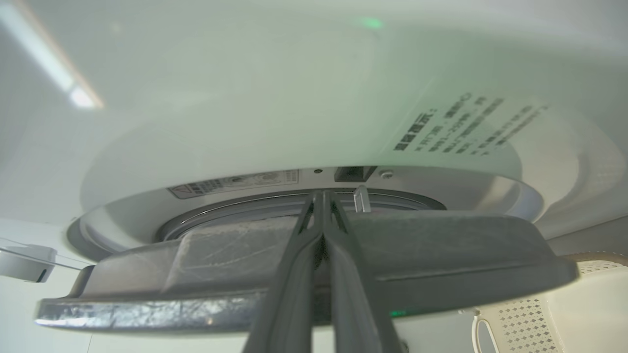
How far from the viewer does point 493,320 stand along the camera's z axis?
39.9 cm

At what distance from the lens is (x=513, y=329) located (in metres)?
0.39
